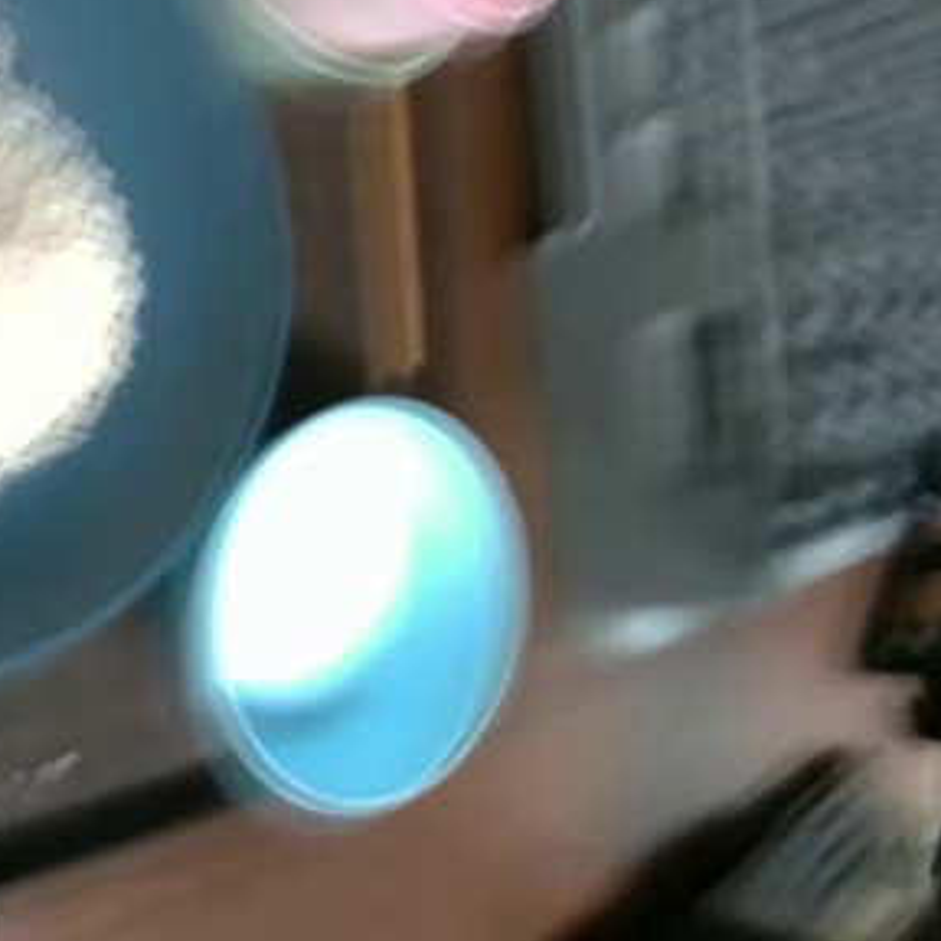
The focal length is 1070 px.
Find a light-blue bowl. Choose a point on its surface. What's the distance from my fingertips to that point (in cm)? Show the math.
Where the fingertips would meet: at (445, 862), depth ≈ 9.5 cm
Light-blue bowl: at (357, 593), depth ≈ 35.8 cm
Ahead = object depth - fingertip depth = 35.8 - 9.5 = 26.3 cm
Right of the fingertips ≈ -3.2 cm
Down from the fingertips ≈ 0.2 cm
Straight-line distance = sqrt(ahead^2 + right^2 + down^2) = sqrt(26.3^2 + (-3.2)^2 + 0.2^2) = 26.5 cm
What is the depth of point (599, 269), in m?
0.41
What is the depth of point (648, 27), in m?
0.38
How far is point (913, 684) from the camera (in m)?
0.34
